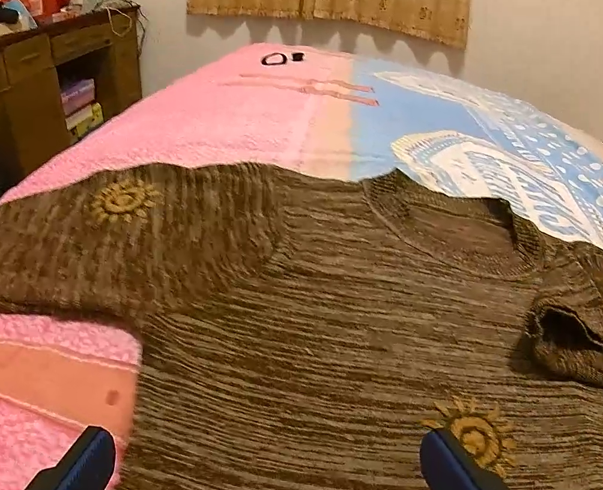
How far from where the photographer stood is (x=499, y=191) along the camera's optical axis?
351 millimetres

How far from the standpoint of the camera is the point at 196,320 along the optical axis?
17.3 centimetres

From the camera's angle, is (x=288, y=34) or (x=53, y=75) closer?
(x=53, y=75)

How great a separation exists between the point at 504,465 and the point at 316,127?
36.5 cm

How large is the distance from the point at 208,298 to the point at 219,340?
1.10 inches

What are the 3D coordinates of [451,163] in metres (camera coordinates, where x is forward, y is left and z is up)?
(0.382, -0.167, 0.097)

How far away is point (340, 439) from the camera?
0.456 feet

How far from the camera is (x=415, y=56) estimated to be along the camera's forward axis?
1753 mm

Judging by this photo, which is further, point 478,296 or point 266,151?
point 266,151

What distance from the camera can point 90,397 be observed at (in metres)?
0.132

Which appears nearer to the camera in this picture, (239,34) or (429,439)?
(429,439)

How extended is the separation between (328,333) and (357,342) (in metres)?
0.015

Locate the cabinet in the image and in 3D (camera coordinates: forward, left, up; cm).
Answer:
[21,90], at (99.6, 99.5, 65.5)

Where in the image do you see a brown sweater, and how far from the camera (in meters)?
[322, 366], 0.167 meters

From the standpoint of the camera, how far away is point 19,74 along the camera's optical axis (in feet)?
3.150

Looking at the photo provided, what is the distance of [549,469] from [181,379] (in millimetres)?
188

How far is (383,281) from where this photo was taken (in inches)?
8.55

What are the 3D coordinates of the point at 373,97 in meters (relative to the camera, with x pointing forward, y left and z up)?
(0.574, -0.122, 0.250)

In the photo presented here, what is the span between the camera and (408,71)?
950mm
